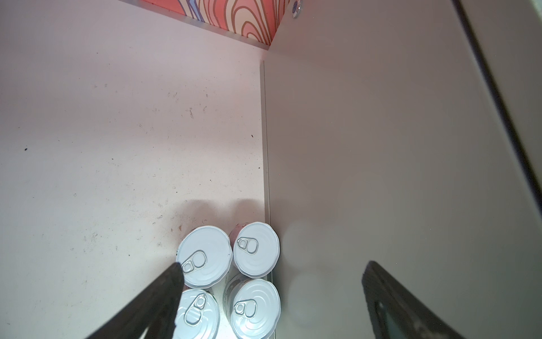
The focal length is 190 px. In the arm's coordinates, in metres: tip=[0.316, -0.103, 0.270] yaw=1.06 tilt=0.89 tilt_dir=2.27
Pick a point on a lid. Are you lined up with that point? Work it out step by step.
Lid: at (204, 252)
Where the gripper would land, going straight down: (213, 253)
Offset right in the picture: about -0.013 m
Offset up in the picture: about 0.003 m
Picture right, in the arm's axes = (cos(yaw), sin(yaw)) = (cos(1.06), sin(1.06)) = (0.489, 0.872)
Picture up, in the arm's axes = (-sin(yaw), cos(yaw)) = (-0.872, 0.489)
Move = offset right * picture right + offset up * picture up = -0.013 * (0.489, 0.872) + 0.003 * (-0.872, 0.489) = (-0.009, -0.010) m
Target = tip + move = (0.316, -0.103) + (-0.009, -0.010) = (0.307, -0.113) m
Distance to move = sqrt((-0.009)^2 + (-0.010)^2) = 0.013 m
Lined up (within 0.02 m)? 0.013 < 0.02, so yes
